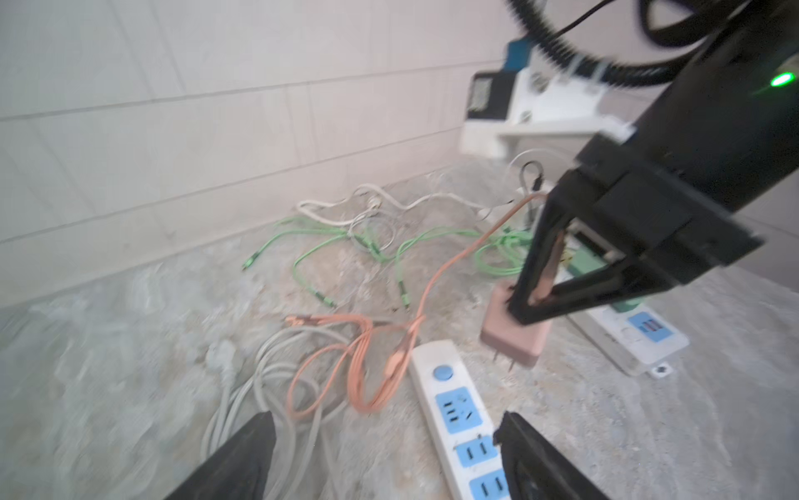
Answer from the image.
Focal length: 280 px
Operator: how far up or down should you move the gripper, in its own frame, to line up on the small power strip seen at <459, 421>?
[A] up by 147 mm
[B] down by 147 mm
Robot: B
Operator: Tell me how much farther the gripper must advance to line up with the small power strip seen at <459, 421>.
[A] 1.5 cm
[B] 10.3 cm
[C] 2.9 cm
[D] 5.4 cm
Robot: B
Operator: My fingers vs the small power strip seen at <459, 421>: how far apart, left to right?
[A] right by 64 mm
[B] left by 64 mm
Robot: A
